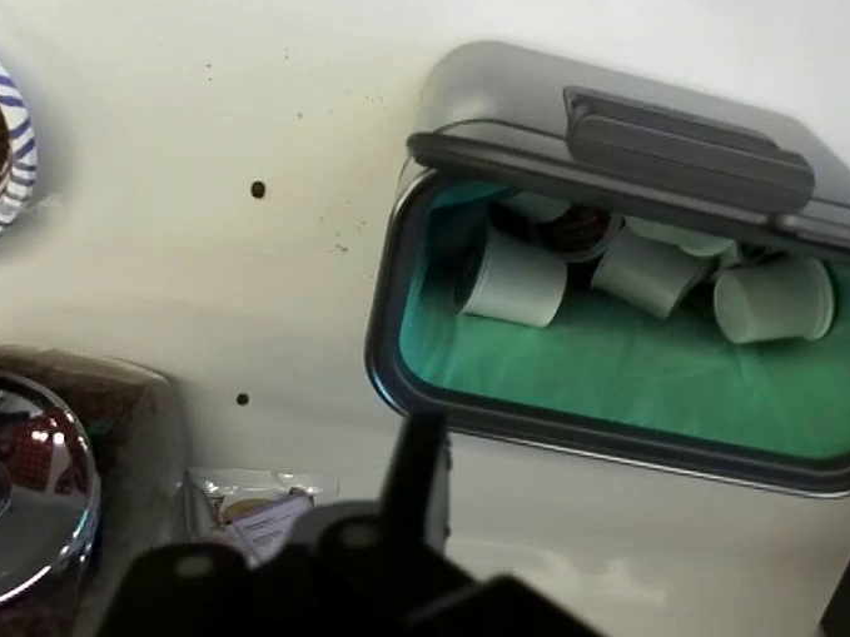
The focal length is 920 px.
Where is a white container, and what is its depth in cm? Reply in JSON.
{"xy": [774, 300], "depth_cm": 47.4}
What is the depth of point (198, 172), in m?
0.553
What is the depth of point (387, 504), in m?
0.125
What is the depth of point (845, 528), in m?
0.703
